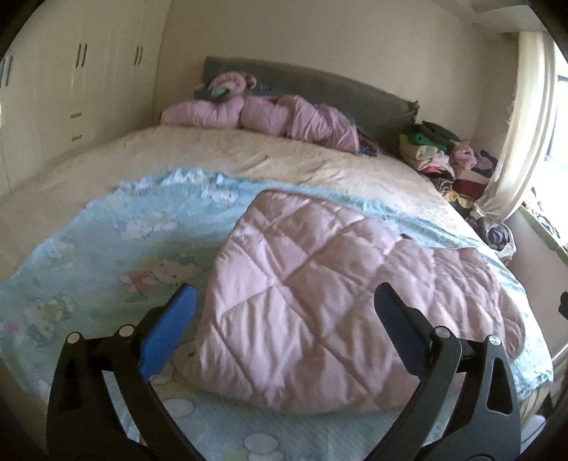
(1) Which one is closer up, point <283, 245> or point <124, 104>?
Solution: point <283, 245>
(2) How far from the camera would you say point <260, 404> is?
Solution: 4.9 in
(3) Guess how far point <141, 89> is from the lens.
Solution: 68.5 in
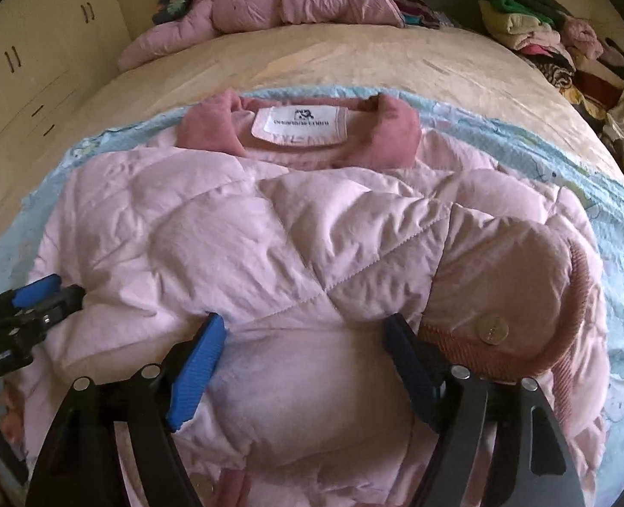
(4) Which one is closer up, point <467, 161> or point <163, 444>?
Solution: point <163, 444>
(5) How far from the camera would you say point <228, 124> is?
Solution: 8.5 in
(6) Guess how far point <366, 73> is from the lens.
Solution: 14.8 in
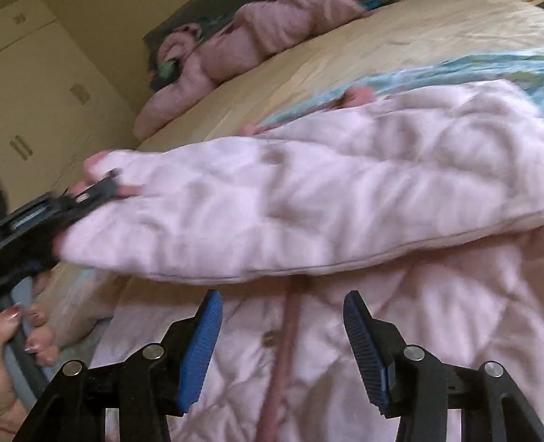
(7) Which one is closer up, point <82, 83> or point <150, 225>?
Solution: point <150, 225>
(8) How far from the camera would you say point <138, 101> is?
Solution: 96.9 in
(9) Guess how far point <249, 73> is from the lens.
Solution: 45.1 in
